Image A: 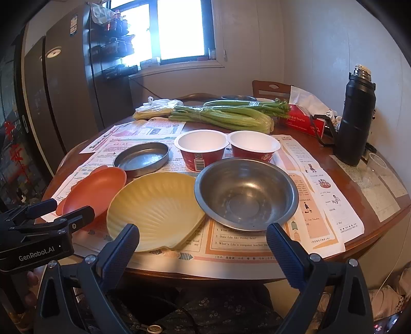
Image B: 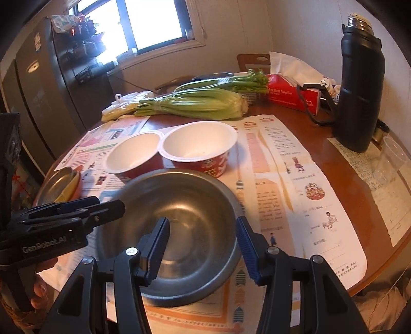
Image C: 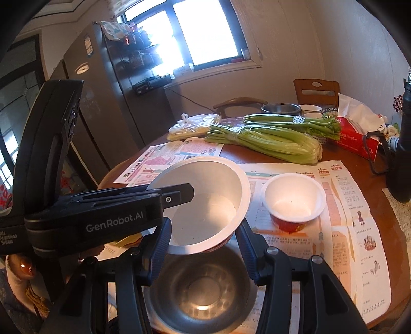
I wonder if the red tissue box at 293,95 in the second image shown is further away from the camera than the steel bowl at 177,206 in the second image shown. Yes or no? Yes.
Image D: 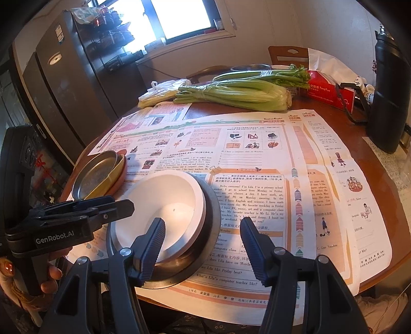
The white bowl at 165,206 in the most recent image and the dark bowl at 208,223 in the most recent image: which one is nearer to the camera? dark bowl
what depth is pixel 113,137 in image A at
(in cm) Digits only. 49.2
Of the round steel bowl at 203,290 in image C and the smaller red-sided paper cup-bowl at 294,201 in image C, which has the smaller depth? round steel bowl
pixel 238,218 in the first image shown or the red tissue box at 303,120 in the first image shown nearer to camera pixel 238,218 in the first image shown
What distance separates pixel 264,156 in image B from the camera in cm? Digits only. 23.7
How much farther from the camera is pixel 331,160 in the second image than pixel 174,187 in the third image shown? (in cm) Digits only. 7.1
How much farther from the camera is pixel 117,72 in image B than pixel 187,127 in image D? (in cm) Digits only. 67.6
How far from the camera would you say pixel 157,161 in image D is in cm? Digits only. 30.4
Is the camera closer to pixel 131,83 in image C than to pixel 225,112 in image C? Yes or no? Yes.
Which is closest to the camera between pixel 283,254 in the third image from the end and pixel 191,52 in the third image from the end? pixel 283,254 in the third image from the end
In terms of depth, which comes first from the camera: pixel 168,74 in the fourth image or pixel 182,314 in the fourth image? pixel 182,314 in the fourth image
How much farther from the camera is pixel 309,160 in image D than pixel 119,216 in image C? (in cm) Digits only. 14.3
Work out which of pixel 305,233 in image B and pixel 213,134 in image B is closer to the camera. pixel 305,233 in image B
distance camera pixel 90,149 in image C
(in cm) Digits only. 116.9
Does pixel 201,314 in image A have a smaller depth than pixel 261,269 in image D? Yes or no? No.
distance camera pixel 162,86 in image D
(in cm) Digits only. 58.1
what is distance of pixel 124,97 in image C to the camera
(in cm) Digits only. 86.5
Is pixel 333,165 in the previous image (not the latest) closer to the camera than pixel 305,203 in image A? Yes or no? No.
